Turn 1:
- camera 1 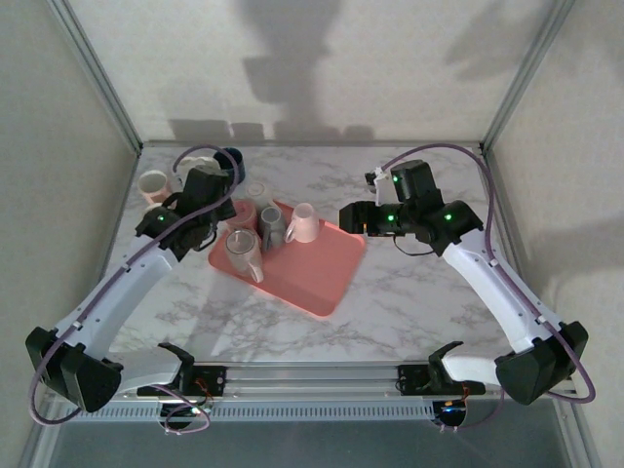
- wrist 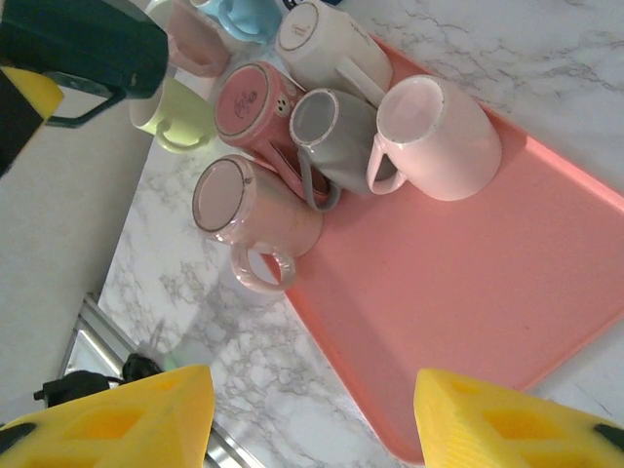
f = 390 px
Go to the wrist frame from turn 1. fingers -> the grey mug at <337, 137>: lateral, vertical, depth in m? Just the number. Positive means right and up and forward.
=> [0.017, 0.015, 0.251]
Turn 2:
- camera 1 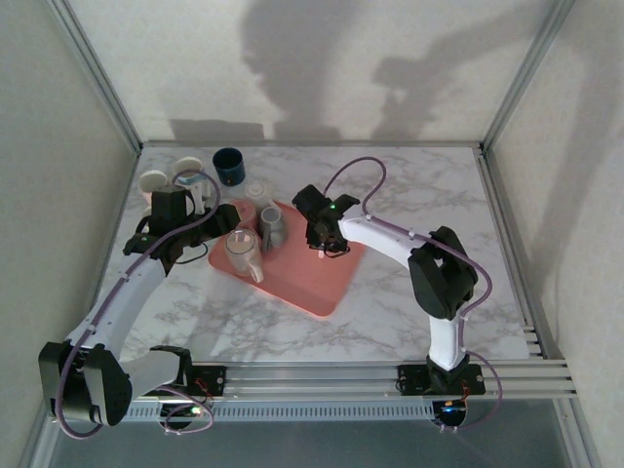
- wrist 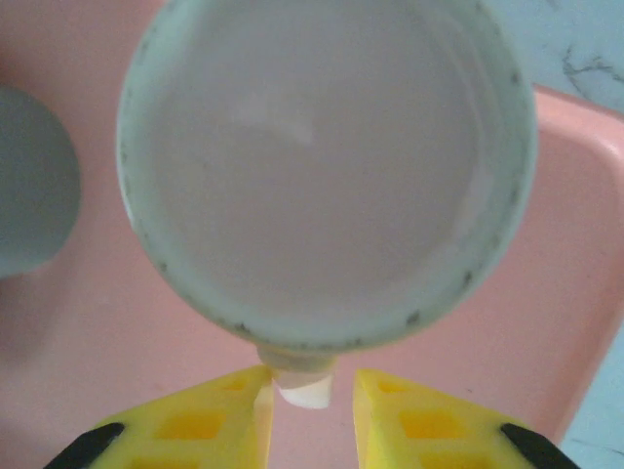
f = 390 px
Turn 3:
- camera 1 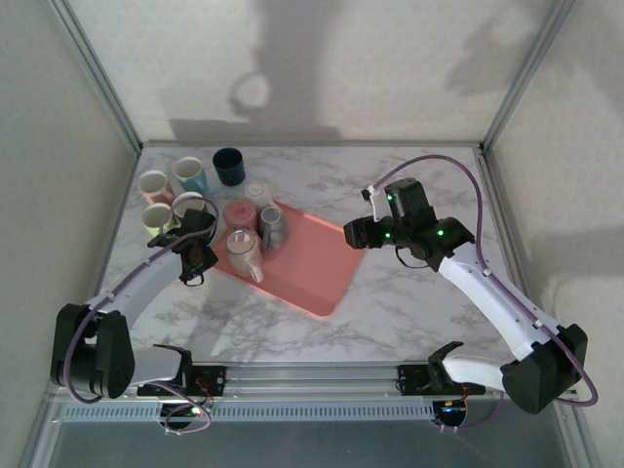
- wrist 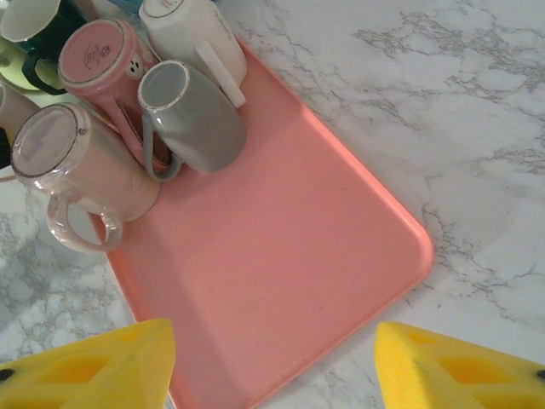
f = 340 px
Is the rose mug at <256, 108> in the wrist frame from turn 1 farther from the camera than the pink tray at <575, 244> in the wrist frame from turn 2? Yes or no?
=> yes
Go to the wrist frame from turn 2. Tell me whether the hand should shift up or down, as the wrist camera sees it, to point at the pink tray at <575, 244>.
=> up
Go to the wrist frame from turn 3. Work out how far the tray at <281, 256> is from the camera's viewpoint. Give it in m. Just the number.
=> 0.319
